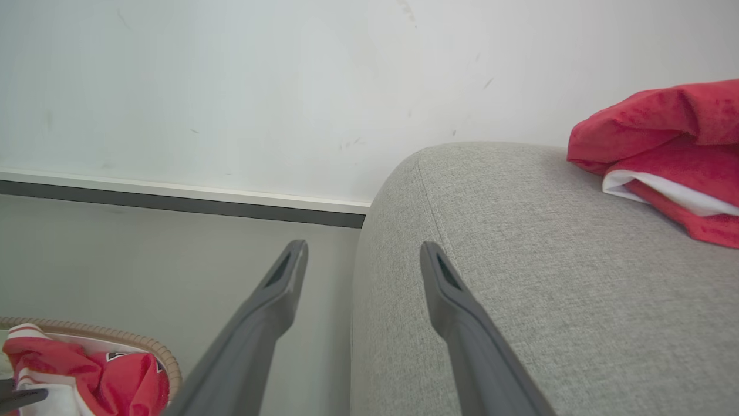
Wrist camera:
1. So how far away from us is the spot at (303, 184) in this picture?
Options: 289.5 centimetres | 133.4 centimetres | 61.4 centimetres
61.4 centimetres
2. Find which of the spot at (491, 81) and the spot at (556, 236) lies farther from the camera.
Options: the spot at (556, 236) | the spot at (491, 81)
the spot at (491, 81)
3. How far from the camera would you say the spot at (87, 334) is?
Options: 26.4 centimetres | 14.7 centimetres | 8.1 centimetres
26.4 centimetres
